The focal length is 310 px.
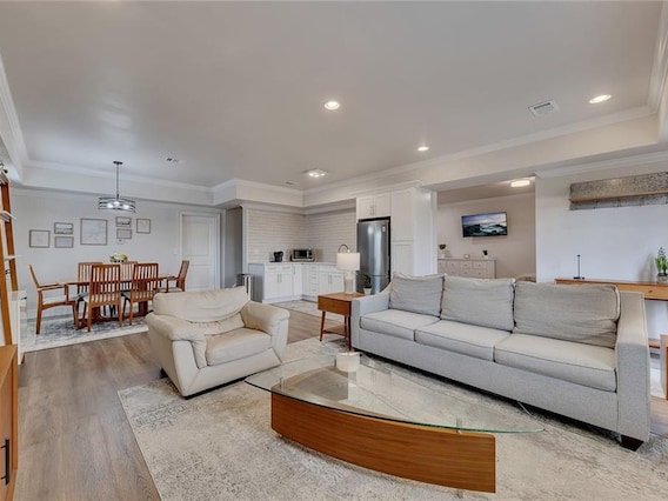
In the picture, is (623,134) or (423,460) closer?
(423,460)

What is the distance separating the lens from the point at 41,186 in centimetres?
488

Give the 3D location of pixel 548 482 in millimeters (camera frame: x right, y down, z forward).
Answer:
(1120, 1219, 1670)

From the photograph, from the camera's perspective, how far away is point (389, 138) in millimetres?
4067

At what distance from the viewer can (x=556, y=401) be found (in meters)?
2.19

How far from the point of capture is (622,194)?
3837 mm

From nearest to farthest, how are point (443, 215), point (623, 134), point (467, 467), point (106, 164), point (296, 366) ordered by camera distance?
point (467, 467) → point (296, 366) → point (623, 134) → point (106, 164) → point (443, 215)

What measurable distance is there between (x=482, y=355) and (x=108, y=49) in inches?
146

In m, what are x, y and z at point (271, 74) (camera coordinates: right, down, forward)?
(-0.54, -1.49, 2.56)

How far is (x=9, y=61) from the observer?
2269 mm

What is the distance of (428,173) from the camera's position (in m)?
5.09

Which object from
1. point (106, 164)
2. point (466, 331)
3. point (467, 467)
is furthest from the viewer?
point (106, 164)

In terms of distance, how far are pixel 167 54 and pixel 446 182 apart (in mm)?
4078

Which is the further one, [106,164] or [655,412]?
[106,164]

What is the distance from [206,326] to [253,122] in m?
2.31

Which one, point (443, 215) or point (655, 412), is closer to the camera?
point (655, 412)

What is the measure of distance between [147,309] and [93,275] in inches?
48.1

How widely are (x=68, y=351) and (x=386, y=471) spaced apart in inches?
156

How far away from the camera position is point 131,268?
5.06m

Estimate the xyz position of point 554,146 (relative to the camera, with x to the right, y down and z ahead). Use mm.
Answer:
(2682, -1274, 3898)

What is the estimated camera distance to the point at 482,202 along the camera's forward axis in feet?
27.1

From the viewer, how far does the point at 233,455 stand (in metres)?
1.81

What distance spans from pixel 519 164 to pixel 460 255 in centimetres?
478
